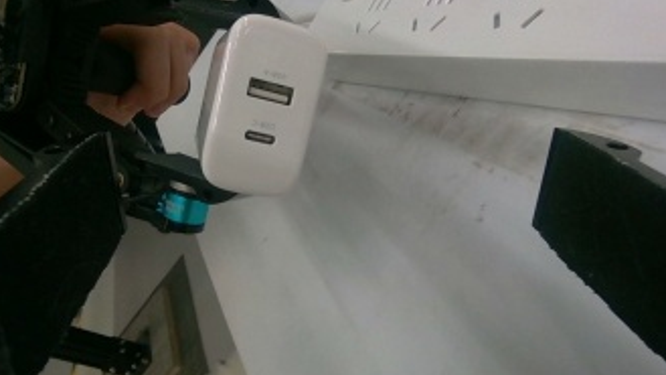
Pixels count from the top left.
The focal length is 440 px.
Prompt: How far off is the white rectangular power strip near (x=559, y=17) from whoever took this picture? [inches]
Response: 5.4in.

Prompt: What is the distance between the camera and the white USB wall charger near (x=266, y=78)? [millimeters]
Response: 117mm.

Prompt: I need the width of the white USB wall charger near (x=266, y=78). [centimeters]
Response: 2.9cm.

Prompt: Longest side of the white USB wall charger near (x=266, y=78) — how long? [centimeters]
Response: 4.7cm.

